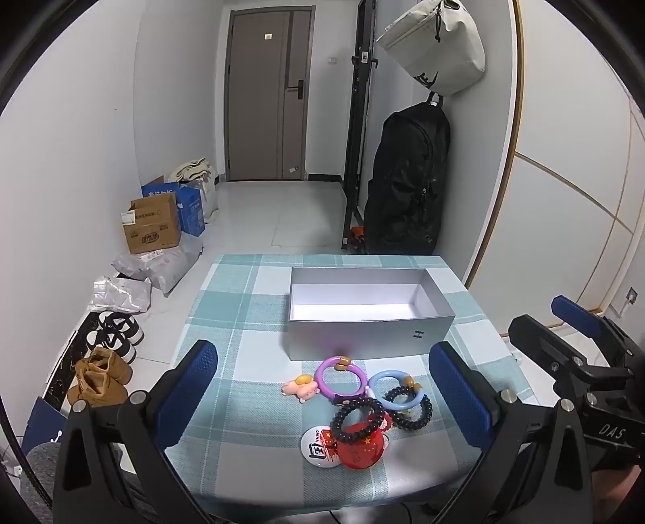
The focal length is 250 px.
Does the spot at column 482, row 322 lie farther from the camera than the spot at column 415, row 421? -> Yes.
Is the spot at column 260, row 186 nearer than 890 mm to the camera or not? -> No.
Ranking the spot at column 331, row 61 and the spot at column 157, row 170 by distance from the camera, which comes out farther? Answer in a sentence. -> When the spot at column 331, row 61 and the spot at column 157, row 170 are compared by camera distance, the farther is the spot at column 331, row 61.
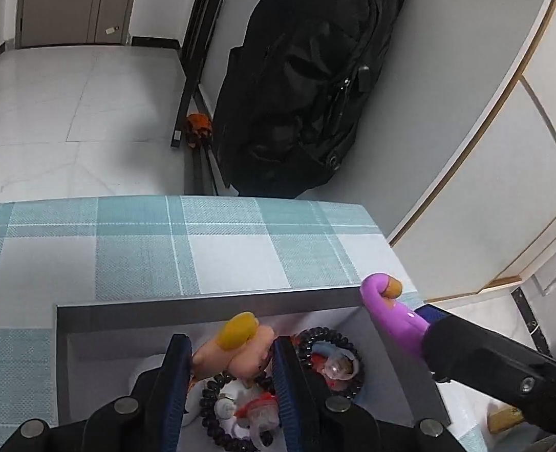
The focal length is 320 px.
Does the spot at column 325, row 81 lie farther from the camera than the spot at column 137, row 86? -> No.
Is the spot at column 471, row 112 nearer than 700 mm to the camera or not? -> Yes.
Ranking the spot at column 190, row 40 and the spot at column 237, row 5 by distance from the camera, which comes out farther? Answer in a sentence. -> When the spot at column 190, row 40 and the spot at column 237, row 5 are compared by camera distance, the farther is the spot at column 190, row 40.
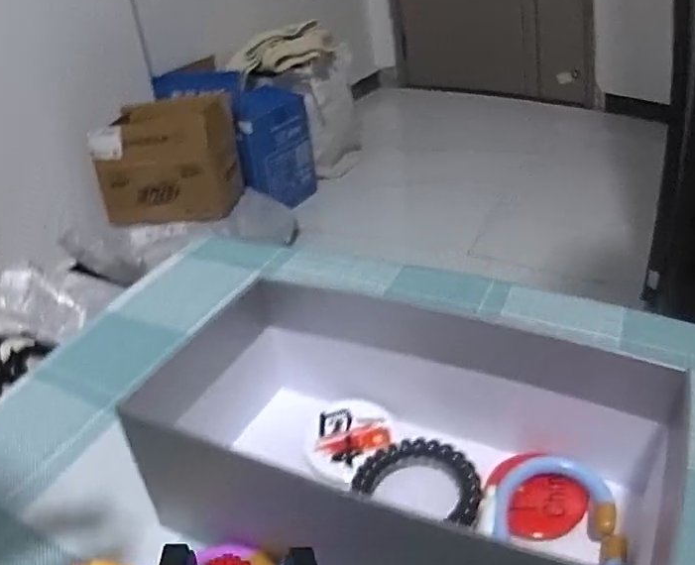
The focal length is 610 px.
Does the spot at column 234, row 105 lie farther from the camera than the spot at column 309, row 17? -> No.
Is the spot at column 385, row 395 nearer than 610 mm to the camera or not? -> Yes.
Ranking the spot at column 32, row 390 and the spot at column 283, row 18 by distance from the camera, which comes out farther? Answer in a sentence. -> When the spot at column 32, row 390 and the spot at column 283, row 18 are compared by camera distance, the farther is the spot at column 283, row 18.
